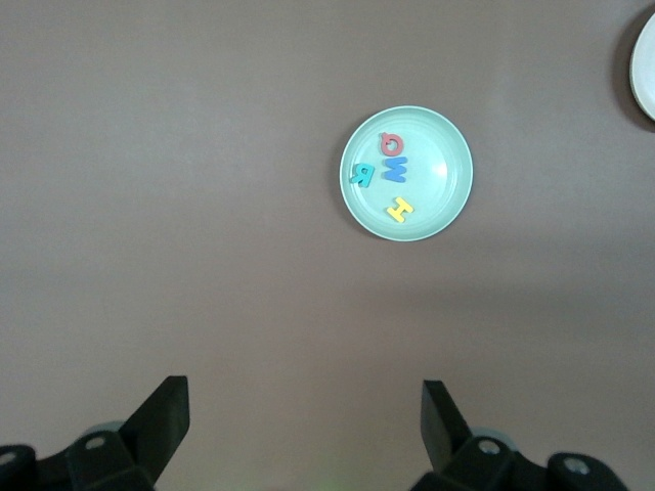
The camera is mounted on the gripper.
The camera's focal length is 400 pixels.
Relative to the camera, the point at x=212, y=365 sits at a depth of 66.2 centimeters.
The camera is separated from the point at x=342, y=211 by 62.5 centimeters.
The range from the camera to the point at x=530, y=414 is 68.6 centimeters.
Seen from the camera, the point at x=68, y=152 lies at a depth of 60.3 centimeters.
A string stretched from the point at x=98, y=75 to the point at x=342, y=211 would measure 41.7 centimeters.
